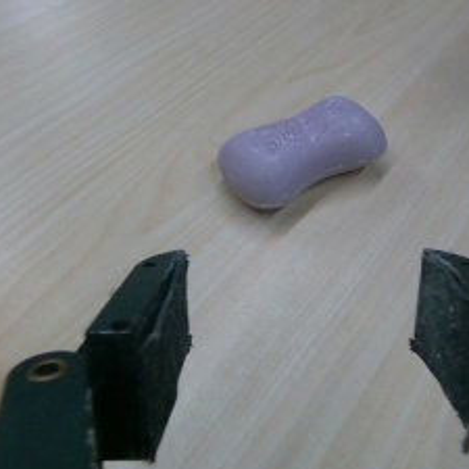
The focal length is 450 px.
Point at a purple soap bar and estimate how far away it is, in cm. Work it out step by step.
Position in the image: (290, 153)
Edges: (287, 120), (316, 180)
Span in the image = √((316 - 287)² + (180 - 120)²) = 67 px
Physical span ≈ 3.6 cm
Depth = focal length · physical span / span in the image = 450 · 3.6 / 67 = 24.2 cm
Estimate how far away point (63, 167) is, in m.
0.261
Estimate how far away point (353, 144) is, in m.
0.240
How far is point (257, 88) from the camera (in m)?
0.316
